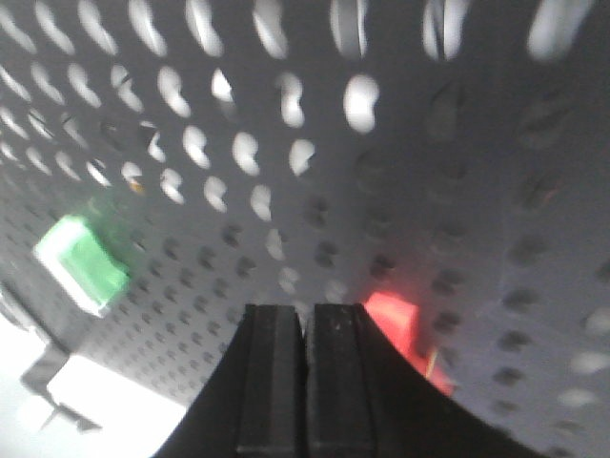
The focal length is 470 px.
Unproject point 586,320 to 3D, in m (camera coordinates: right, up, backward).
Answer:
(0.066, -0.025, -0.111)

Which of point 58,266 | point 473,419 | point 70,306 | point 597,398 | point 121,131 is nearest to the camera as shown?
point 473,419

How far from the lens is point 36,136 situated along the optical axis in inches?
6.91

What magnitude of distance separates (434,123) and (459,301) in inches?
2.15

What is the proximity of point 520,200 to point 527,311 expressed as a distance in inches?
1.38

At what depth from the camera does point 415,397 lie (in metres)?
0.075

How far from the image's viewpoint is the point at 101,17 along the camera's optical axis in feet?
0.397

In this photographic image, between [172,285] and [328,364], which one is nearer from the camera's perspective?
[328,364]

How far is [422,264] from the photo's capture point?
125 mm

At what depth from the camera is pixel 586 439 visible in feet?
0.456

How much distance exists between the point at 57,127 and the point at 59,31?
0.139 ft

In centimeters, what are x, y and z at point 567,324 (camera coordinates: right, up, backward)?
(6.3, -2.7, -11.5)

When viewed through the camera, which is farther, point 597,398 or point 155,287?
point 155,287

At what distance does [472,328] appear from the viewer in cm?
13.2

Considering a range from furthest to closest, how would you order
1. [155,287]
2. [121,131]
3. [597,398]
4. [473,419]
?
1. [155,287]
2. [121,131]
3. [597,398]
4. [473,419]

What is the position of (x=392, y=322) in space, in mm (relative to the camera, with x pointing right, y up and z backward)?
(25, -31, -134)

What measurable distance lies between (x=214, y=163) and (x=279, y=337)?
0.205 ft

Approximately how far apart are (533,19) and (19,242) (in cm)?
27.7

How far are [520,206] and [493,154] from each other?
14 millimetres

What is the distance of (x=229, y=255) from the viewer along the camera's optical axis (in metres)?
0.167

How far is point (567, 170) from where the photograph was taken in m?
0.090

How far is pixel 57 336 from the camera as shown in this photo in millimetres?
372

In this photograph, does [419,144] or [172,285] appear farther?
[172,285]
